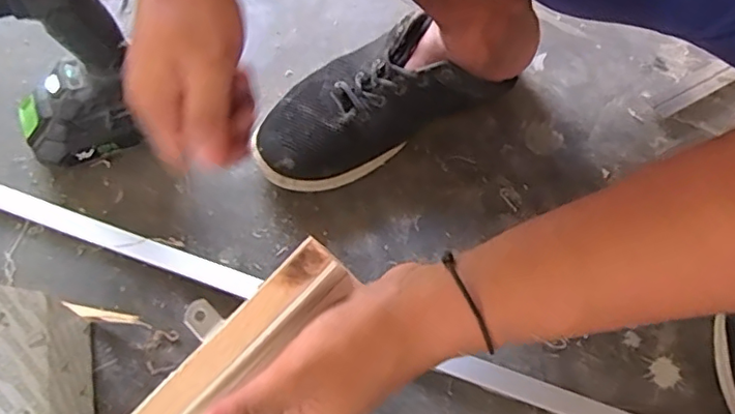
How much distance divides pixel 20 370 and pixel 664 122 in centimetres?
55.7

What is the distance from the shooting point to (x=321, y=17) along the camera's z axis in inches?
23.80

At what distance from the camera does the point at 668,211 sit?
23.6 centimetres

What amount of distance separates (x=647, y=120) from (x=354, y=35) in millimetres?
296

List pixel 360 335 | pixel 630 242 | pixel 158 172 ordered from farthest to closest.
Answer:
pixel 158 172, pixel 360 335, pixel 630 242

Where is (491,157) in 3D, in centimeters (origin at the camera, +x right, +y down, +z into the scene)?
(11.3, -4.5, 53.3)

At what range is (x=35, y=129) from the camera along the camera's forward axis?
0.484 m

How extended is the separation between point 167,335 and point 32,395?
0.372ft

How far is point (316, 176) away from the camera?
489mm

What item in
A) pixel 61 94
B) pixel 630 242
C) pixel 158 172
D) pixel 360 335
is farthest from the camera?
pixel 158 172

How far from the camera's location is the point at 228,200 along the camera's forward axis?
19.96 inches

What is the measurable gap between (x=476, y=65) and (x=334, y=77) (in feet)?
0.402

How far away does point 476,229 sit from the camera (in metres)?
0.508

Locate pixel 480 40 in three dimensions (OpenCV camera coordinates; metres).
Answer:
(0.089, -0.130, 0.460)

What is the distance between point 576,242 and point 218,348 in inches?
6.54

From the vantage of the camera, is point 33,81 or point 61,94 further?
point 33,81

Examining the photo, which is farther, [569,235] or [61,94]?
[61,94]

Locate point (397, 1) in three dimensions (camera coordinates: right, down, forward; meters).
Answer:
(0.030, -0.211, 0.601)

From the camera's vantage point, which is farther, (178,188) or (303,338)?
(178,188)

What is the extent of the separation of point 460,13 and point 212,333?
293mm

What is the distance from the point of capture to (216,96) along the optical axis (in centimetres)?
30.4

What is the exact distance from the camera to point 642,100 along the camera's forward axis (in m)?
0.562

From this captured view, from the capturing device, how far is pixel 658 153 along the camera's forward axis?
1.788 feet
